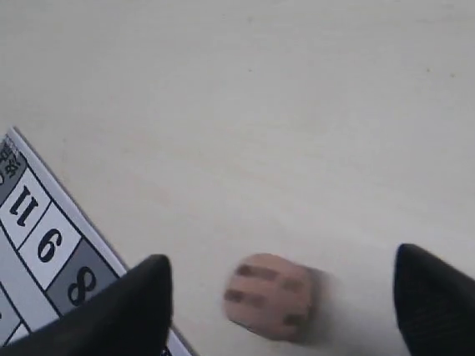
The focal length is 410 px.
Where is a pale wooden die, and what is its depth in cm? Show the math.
Pixel: (285, 293)
Edge pixels: (255, 332), (285, 259)
Size in the image = √((285 - 255)² + (332 - 259)²) = 79 px
Actual size ≈ 3.5 cm
Depth = focal length · actual size / size in the image = 410 · 3.5 / 79 = 18.2 cm
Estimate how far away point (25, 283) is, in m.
0.28
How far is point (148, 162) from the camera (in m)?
0.27
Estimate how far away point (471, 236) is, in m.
0.18
